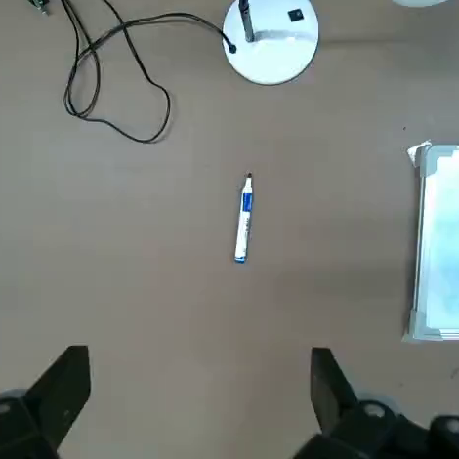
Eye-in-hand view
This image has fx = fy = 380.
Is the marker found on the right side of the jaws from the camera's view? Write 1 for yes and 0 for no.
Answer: 1
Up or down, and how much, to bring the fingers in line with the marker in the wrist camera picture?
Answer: According to the wrist camera, the marker sits relative to the claw's center line at 1.8 cm up.
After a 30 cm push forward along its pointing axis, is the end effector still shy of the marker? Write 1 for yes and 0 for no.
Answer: 1
